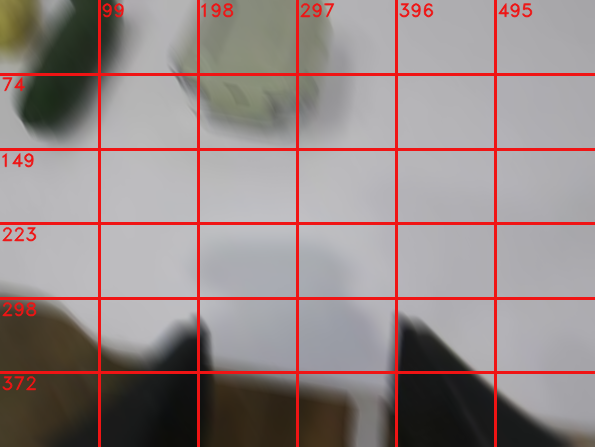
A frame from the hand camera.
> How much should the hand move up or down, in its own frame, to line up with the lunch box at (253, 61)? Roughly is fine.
3 centimeters up.
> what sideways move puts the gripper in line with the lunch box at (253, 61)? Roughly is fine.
That's 3 centimeters to the left.
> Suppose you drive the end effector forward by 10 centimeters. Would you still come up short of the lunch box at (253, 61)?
yes
